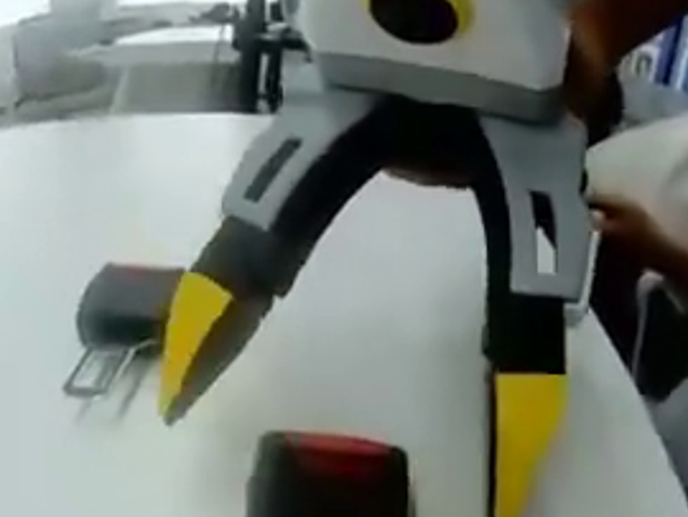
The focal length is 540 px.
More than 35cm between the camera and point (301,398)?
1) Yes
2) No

2

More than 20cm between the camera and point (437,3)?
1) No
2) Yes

1

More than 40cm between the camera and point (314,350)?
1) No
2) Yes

1

